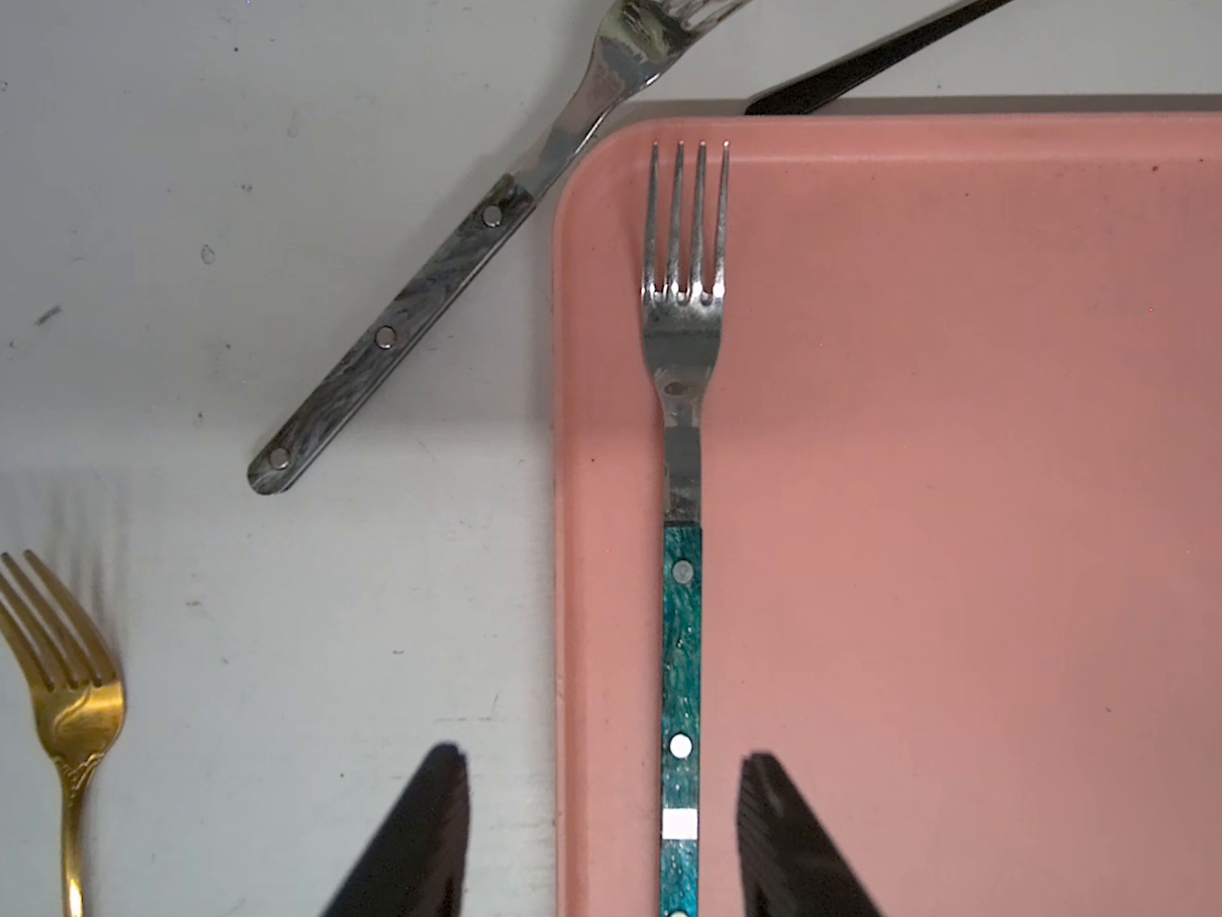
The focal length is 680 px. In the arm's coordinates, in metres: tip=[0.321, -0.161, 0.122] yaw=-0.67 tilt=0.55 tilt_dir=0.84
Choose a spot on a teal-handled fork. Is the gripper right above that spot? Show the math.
Teal-handled fork: at (682, 640)
Where the gripper would land: (595, 601)
Gap right in the image ~ 0.025 m
Gap up in the image ~ -0.009 m
Image right, in the arm's axes = (cos(yaw), sin(yaw)) = (cos(-0.67), sin(-0.67)) = (0.784, -0.621)
Image up, in the arm's axes = (-sin(yaw), cos(yaw)) = (0.621, 0.784)
Move = gap right * image right + gap up * image up = 0.025 * (0.784, -0.621) + (-0.009) * (0.621, 0.784) = (0.014, -0.023) m
Target = tip + move = (0.321, -0.161) + (0.014, -0.023) = (0.335, -0.184) m
Length of the move = sqrt(0.014**2 + (-0.023)**2) = 0.027 m
Lined up (within 0.02 m)? 0.027 >= 0.02, so no
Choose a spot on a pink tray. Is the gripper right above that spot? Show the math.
Pink tray: at (1122, 534)
Where the gripper would land: (595, 601)
Gap right in the image ~ 0.161 m
Gap up in the image ~ 0.017 m
Image right, in the arm's axes = (cos(yaw), sin(yaw)) = (cos(-0.67), sin(-0.67)) = (0.784, -0.621)
Image up, in the arm's axes = (-sin(yaw), cos(yaw)) = (0.621, 0.784)
Move = gap right * image right + gap up * image up = 0.161 * (0.784, -0.621) + 0.017 * (0.621, 0.784) = (0.137, -0.087) m
Target = tip + move = (0.321, -0.161) + (0.137, -0.087) = (0.458, -0.248) m
Length of the move = sqrt(0.137**2 + (-0.087)**2) = 0.162 m
Lined up (within 0.02 m)? 0.162 >= 0.02, so no
